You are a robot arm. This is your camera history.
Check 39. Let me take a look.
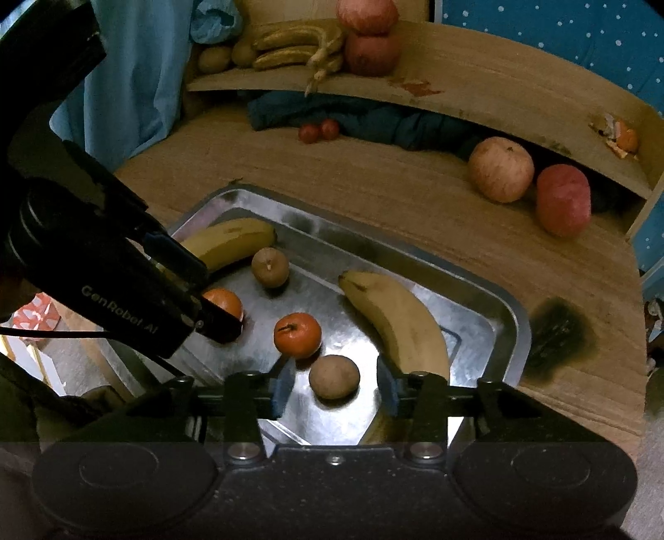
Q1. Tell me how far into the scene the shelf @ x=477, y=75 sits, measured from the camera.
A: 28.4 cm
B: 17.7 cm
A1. A

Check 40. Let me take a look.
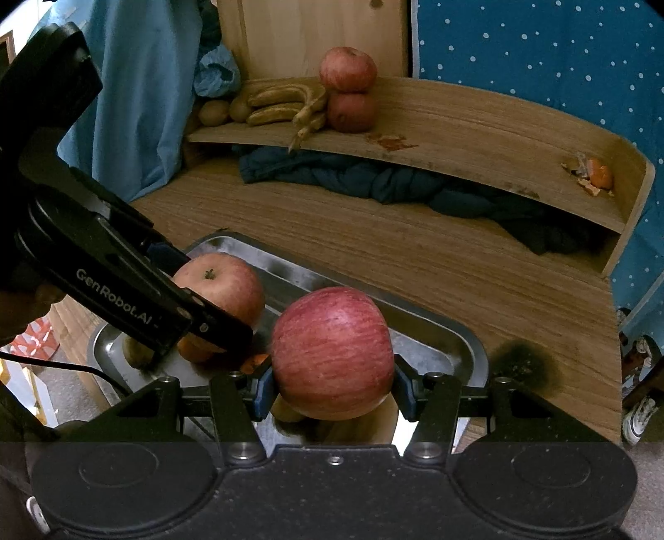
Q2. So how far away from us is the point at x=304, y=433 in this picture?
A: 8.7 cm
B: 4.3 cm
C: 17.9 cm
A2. C

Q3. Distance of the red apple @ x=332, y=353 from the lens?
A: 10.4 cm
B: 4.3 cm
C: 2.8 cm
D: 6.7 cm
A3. A

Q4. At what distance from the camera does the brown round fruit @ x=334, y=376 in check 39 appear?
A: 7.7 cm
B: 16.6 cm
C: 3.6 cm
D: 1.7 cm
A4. B

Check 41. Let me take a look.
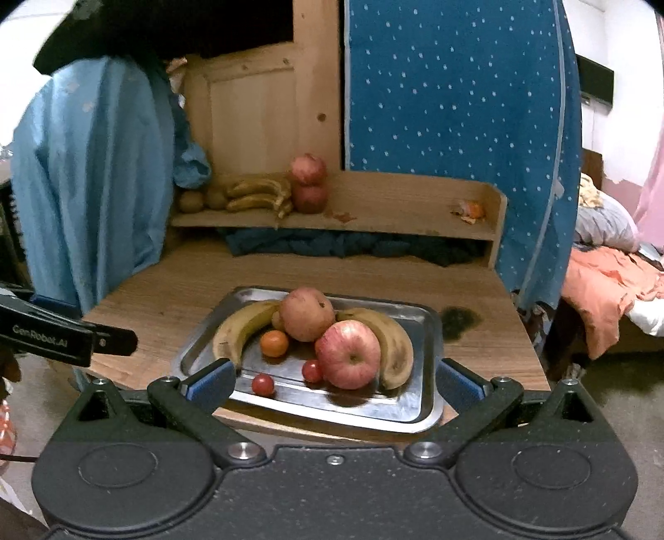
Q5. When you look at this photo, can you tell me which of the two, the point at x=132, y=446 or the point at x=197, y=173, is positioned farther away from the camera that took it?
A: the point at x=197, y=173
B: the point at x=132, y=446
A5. A

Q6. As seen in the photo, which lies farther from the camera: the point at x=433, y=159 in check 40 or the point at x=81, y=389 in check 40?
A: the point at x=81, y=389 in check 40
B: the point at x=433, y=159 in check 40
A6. B

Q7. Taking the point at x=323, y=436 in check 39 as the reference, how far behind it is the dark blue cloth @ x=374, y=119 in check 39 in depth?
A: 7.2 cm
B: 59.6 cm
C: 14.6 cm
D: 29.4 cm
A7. C

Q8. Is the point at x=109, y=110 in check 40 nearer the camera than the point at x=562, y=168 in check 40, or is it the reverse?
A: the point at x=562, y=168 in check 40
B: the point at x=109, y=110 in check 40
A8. A

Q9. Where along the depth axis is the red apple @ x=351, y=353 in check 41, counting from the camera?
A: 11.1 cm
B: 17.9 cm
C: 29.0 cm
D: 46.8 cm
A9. C

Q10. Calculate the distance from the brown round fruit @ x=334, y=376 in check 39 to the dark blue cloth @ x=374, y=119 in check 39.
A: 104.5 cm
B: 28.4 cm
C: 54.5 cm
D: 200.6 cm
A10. B

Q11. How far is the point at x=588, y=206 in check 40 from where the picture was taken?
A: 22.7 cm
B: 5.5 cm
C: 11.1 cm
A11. A

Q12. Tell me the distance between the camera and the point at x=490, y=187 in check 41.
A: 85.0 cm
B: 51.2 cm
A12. B

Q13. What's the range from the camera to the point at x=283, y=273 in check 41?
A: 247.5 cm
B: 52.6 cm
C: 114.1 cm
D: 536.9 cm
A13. B

